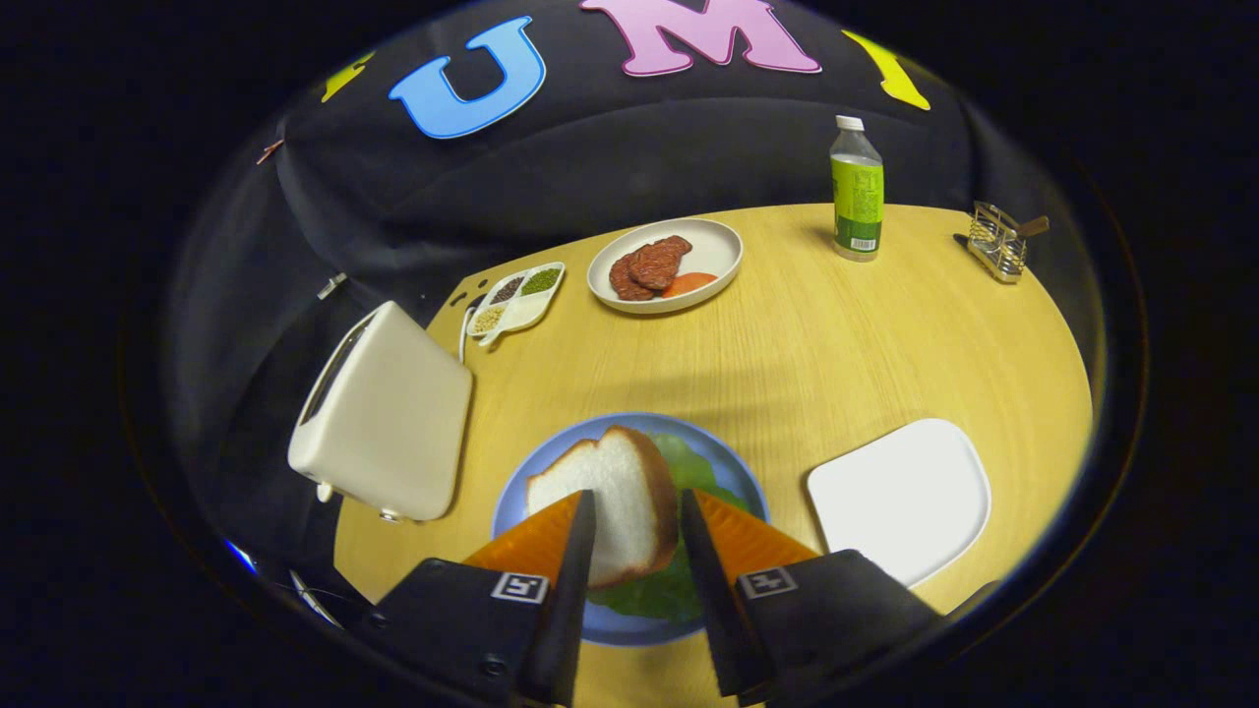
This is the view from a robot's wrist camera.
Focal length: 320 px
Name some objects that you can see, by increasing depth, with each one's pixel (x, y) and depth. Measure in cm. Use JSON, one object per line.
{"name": "green labeled bottle", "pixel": [857, 168], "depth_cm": 21.0}
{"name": "brown meat slice", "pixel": [655, 265], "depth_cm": 38.4}
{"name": "brown meat slice", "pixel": [621, 280], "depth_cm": 40.5}
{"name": "white divided dish", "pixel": [717, 250], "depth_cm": 40.9}
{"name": "white divided dish", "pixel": [520, 312], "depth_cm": 44.1}

